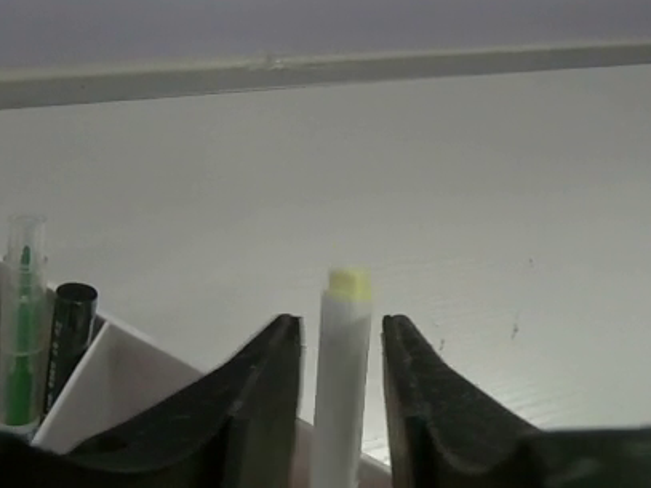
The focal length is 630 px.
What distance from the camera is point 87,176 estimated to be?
330 millimetres

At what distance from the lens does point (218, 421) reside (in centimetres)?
8.3

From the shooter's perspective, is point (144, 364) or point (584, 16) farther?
point (584, 16)

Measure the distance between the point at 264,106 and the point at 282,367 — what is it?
0.915 feet

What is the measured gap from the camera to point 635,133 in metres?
0.406

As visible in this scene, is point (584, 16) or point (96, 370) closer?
point (96, 370)

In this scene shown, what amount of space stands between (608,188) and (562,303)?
3.86 inches

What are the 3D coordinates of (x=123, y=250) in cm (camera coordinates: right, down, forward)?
(-9.6, 0.3, 30.6)

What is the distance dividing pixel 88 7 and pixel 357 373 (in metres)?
0.303

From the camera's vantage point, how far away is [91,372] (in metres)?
0.156

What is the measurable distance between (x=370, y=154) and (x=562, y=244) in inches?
4.72

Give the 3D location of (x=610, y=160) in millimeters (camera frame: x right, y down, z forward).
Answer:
(181, -53, 387)

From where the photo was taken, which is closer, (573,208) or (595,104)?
(573,208)

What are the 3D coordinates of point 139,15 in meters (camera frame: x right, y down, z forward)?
(-0.108, -0.134, 0.374)

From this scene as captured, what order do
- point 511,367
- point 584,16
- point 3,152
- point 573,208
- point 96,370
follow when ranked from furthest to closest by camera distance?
point 584,16 > point 573,208 > point 3,152 > point 511,367 > point 96,370

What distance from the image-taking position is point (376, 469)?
18.3cm

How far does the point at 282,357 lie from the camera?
12.0 cm

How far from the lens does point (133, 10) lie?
37.1 centimetres

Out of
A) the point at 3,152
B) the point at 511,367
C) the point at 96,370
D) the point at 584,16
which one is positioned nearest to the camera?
the point at 96,370

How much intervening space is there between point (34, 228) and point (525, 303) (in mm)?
235

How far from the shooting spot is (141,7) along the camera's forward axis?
1.213 ft

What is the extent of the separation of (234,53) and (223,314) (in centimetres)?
19.5

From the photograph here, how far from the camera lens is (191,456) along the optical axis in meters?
0.065
